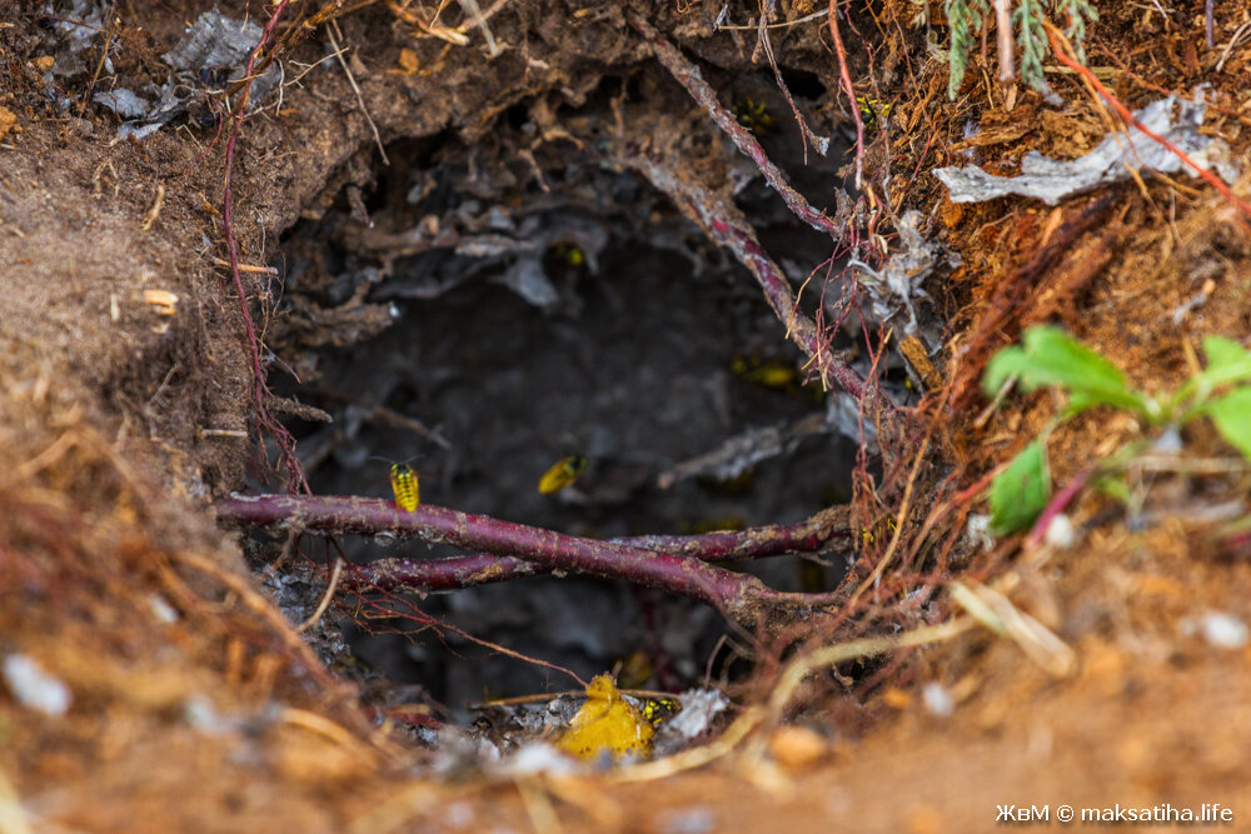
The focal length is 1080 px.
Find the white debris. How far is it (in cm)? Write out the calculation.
Location: (1104, 158)
Opposite edges: (951, 193), (1221, 140)
Size in the image = √((1221 − 951)² + (193 − 140)²) = 275 px
Actual size ≈ 7.9 cm
Distance = focal length × actual size / size in the image = 1080 × 7.9 / 275 = 31.0 cm
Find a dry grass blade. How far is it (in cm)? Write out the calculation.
Location: (1016, 628)
Opposite edges: (953, 584), (1075, 669)
Size in the image = √((1075 − 953)² + (669 − 584)²) = 149 px
Actual size ≈ 3.4 cm
Distance = focal length × actual size / size in the image = 1080 × 3.4 / 149 = 24.6 cm
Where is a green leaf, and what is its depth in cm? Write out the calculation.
Location: (1062, 371)
Opposite edges: (995, 354), (1145, 396)
Size in the image = √((1145 − 995)² + (396 − 354)²) = 156 px
Actual size ≈ 3.7 cm
Distance = focal length × actual size / size in the image = 1080 × 3.7 / 156 = 25.6 cm
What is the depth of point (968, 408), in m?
0.32
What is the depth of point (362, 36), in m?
0.40
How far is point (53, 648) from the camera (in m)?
0.23
